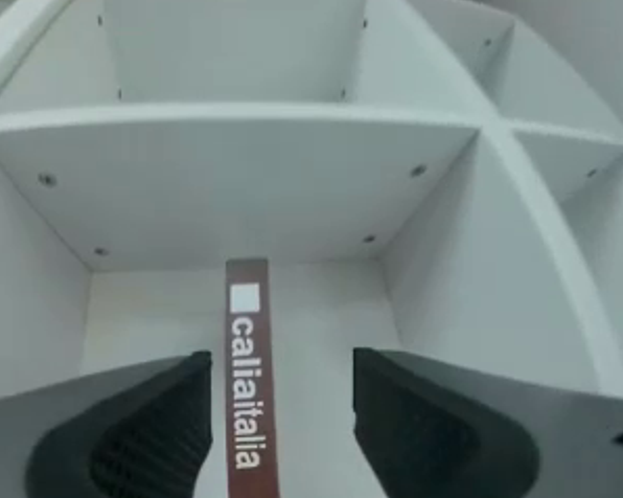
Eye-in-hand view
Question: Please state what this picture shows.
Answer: The picture shows the inside of a white shelving unit, viewed between two dark gripper fingers, with a narrow upright item in one compartment.

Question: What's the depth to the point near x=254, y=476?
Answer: 17.7 cm

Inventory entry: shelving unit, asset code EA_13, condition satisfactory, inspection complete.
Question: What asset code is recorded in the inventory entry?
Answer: Asset code EA_13.

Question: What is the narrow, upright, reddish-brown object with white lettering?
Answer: It is a slim item, possibly a book or a catalogue, standing upright with printed text along its visible face.

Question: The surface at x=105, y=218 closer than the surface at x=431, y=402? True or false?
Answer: false

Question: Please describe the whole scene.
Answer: A white shelving unit with several compartments fills the view, and small round fittings are visible on its panels. A narrow brownish item bearing the words "calia italia" stands in the central compartment. The two fingers of a gripper extend into the lower part of the view from either side.

